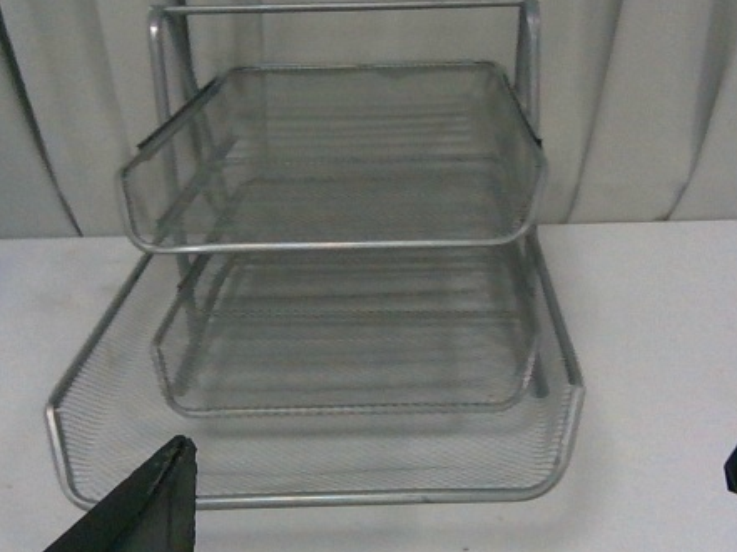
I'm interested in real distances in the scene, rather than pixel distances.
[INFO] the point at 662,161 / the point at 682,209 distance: 64 millimeters
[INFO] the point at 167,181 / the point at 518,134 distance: 250 millimeters
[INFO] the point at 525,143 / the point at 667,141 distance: 351 millimeters
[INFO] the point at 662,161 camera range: 709 millimeters
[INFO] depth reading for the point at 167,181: 467 millimeters
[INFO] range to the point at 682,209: 732 millimeters
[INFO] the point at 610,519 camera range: 409 millimeters
